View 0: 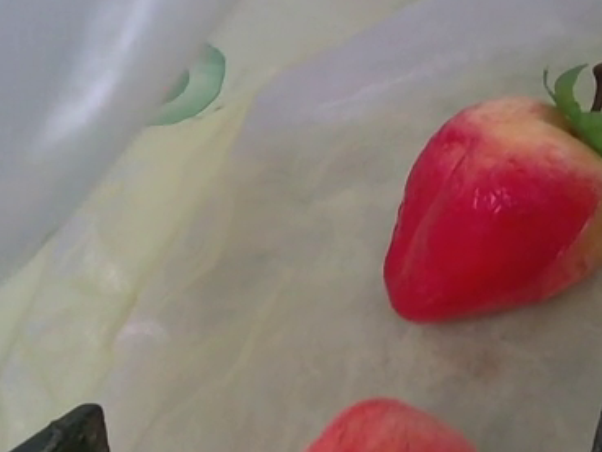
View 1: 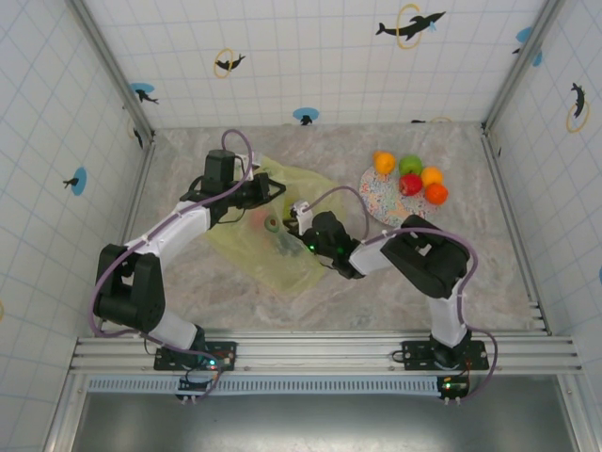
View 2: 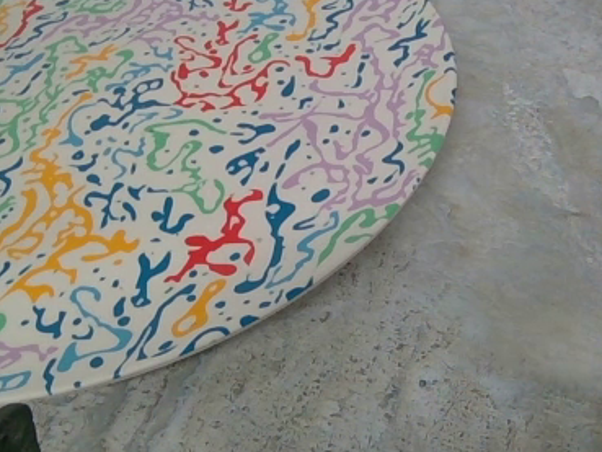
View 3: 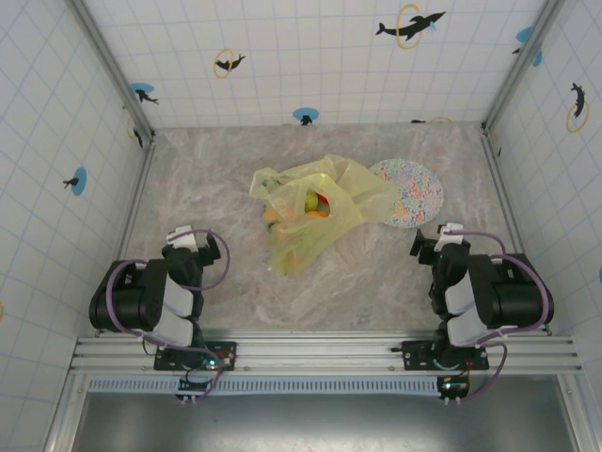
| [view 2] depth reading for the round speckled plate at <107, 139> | 0.21 m |
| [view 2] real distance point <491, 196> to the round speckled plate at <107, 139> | 0.12 m |
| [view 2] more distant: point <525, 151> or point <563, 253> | Point <525, 151> |
